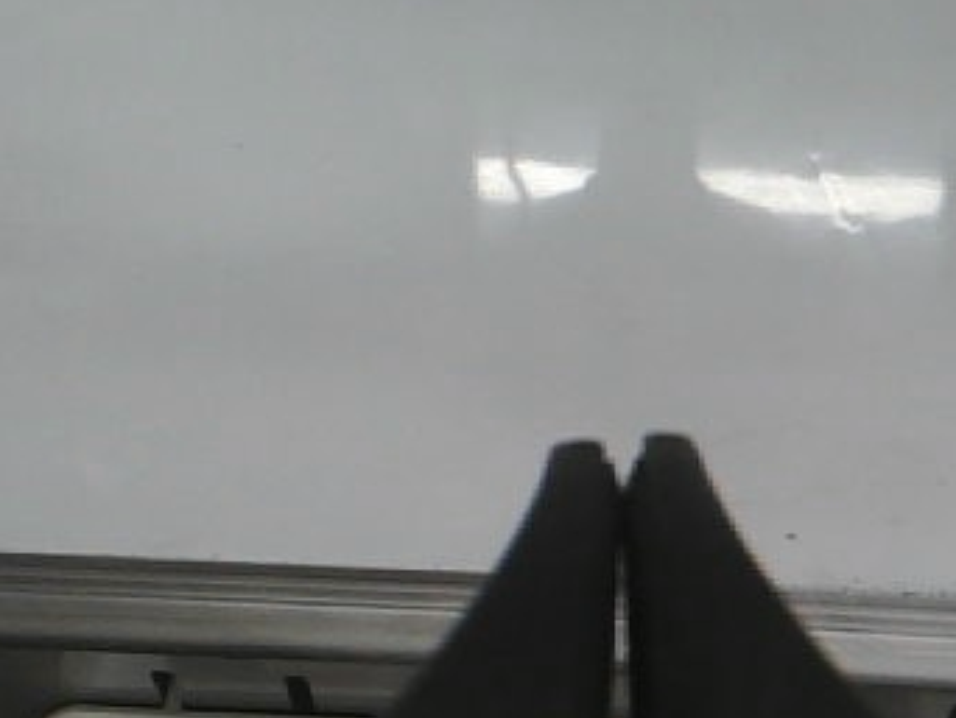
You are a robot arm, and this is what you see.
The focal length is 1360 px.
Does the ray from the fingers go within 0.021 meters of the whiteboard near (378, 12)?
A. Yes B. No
B
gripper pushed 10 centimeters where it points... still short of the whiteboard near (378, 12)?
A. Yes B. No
A
